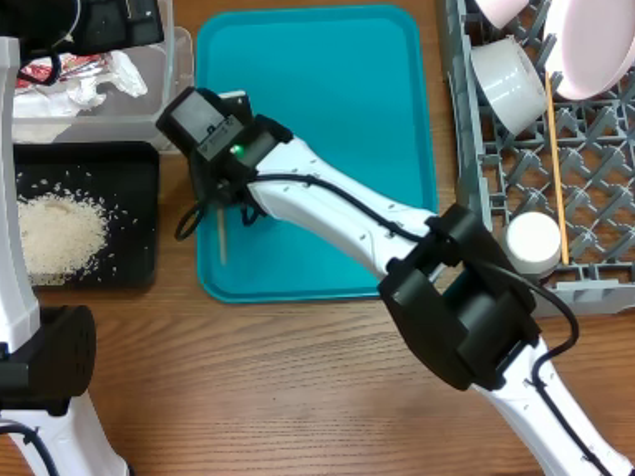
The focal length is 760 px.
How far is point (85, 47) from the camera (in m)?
0.564
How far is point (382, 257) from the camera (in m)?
0.565
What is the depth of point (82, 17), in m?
0.546
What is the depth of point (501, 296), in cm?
57.3
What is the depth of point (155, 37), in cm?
57.8
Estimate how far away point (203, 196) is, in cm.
85.8
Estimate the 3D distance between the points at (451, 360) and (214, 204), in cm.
38.6
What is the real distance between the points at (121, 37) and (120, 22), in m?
0.011
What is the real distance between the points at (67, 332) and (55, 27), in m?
0.207
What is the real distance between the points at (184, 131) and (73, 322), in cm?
29.5
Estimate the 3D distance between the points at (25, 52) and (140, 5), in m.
0.092
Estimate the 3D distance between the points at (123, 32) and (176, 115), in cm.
17.6
